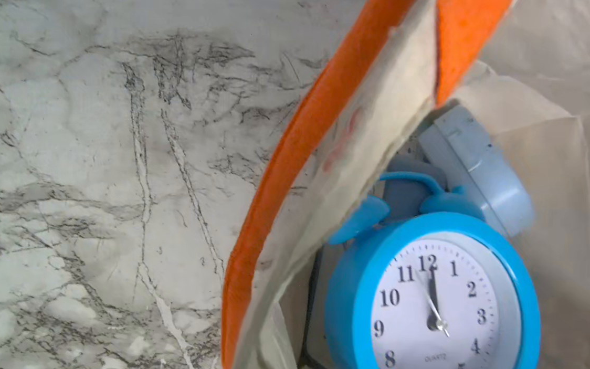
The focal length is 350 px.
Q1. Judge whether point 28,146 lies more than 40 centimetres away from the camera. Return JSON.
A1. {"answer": false}

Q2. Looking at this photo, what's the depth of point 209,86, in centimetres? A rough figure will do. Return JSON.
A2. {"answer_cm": 31}

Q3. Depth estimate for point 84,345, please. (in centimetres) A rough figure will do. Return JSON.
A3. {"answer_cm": 25}

